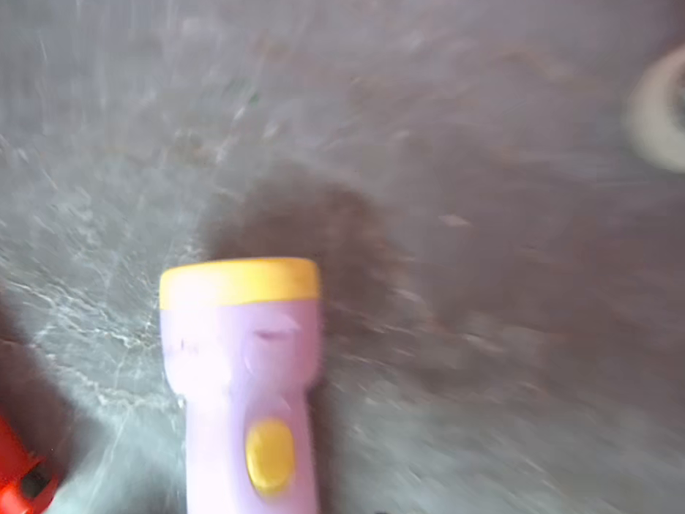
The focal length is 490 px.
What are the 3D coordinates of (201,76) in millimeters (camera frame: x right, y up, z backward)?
(-51, 60, -171)

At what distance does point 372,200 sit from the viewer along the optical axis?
0.570ft

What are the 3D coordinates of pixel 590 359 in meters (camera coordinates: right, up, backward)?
(0.079, -0.032, -0.177)

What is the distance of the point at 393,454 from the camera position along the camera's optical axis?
0.547 ft

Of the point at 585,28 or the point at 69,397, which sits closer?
the point at 69,397

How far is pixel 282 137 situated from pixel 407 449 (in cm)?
10.7

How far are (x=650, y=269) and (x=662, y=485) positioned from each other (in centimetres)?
6.4

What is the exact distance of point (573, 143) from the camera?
0.599 feet

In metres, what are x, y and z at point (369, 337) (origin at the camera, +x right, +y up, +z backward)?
(0.008, -0.025, -0.169)

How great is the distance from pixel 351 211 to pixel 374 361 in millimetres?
48

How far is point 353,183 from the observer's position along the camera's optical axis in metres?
0.174

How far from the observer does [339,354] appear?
168mm

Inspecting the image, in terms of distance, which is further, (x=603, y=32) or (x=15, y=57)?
(x=603, y=32)

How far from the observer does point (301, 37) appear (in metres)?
0.176

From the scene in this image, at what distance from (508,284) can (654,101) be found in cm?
6.9

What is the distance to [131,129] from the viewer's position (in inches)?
6.56

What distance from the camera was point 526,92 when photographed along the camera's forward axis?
7.19 inches

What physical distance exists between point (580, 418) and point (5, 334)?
196 millimetres

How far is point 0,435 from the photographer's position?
0.135m

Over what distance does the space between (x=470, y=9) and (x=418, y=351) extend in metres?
0.112

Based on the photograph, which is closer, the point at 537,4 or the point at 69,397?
the point at 69,397
